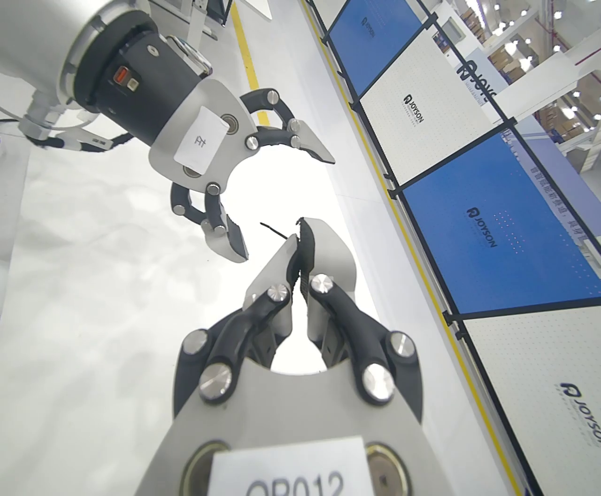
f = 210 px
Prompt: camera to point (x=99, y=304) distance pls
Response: 0.25 m.

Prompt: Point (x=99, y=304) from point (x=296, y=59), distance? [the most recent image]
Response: 2.52 m.

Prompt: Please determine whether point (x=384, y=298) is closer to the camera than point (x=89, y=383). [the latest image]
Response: No.

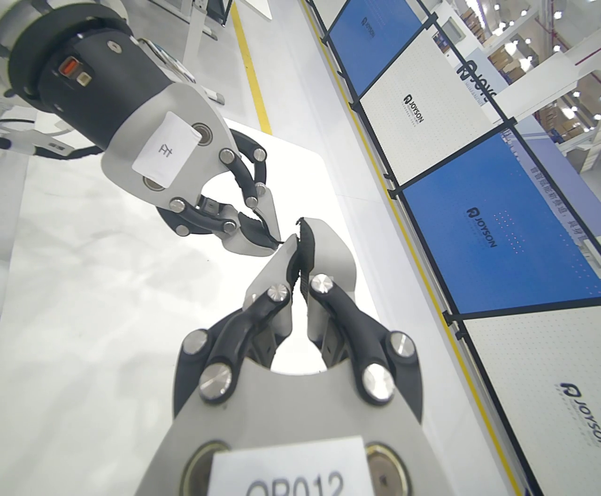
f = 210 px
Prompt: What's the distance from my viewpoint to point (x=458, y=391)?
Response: 1.48 m.

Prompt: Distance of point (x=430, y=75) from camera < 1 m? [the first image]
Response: No.

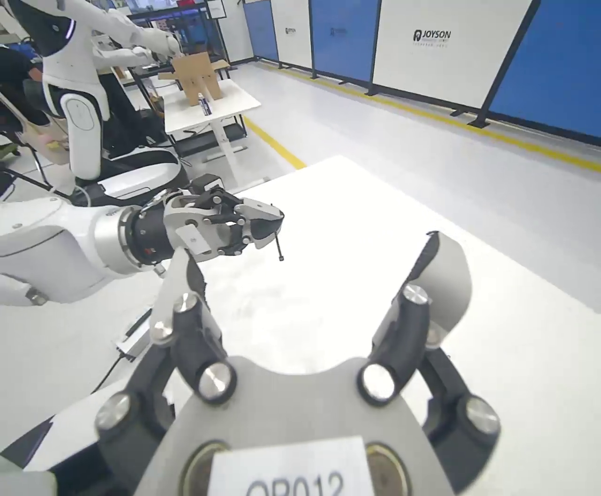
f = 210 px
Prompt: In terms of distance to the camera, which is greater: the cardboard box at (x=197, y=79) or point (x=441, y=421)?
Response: The cardboard box at (x=197, y=79).

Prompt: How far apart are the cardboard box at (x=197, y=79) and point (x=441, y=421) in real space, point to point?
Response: 1.64 m.

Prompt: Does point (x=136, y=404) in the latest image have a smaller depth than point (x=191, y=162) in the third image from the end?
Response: Yes.

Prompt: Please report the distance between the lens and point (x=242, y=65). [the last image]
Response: 3.91 m.

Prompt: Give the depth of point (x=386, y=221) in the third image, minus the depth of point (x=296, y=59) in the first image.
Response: -1.58 m.

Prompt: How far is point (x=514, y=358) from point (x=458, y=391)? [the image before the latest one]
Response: 0.44 m.

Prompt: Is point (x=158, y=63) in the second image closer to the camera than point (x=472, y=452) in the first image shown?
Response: Yes.

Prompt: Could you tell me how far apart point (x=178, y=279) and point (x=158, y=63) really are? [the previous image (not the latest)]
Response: 0.27 m.

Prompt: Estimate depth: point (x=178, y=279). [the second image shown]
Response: 0.30 m.

